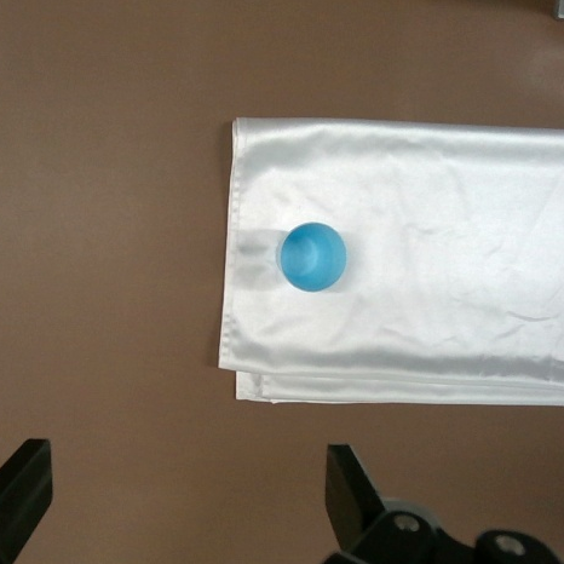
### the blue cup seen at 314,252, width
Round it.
8 cm.

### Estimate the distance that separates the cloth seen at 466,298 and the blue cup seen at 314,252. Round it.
23 cm.

